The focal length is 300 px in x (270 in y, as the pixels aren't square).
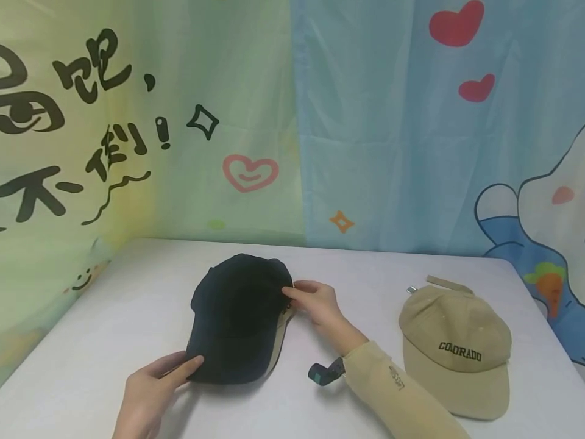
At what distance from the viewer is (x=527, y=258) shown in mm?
623

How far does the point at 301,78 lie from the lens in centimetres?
52.6

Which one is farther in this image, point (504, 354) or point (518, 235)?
point (518, 235)

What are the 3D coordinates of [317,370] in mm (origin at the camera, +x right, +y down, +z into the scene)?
(39, 262, 466)

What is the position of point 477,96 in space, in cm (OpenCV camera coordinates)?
(32.6, -24.1, 50.7)

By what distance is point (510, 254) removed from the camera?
692mm

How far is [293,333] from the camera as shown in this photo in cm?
59.1

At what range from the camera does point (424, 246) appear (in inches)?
29.01

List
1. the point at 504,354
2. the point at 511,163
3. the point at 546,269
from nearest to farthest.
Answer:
the point at 504,354, the point at 511,163, the point at 546,269

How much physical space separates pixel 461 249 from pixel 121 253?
852mm

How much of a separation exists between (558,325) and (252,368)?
2.018ft

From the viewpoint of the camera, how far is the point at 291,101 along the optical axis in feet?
1.859

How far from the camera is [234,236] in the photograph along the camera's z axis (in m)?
0.826

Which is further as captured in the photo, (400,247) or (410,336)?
(400,247)

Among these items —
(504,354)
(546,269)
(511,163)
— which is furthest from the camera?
(546,269)

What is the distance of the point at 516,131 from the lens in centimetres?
51.5

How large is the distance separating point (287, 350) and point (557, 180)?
0.622 metres

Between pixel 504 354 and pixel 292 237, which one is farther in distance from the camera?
pixel 292 237

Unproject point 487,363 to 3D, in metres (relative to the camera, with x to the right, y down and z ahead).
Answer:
(0.337, 0.278, 0.495)

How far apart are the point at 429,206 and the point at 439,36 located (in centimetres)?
36.2

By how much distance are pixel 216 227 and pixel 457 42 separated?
0.667 metres

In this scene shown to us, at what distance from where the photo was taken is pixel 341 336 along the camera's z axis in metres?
0.470

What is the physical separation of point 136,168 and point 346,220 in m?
0.478
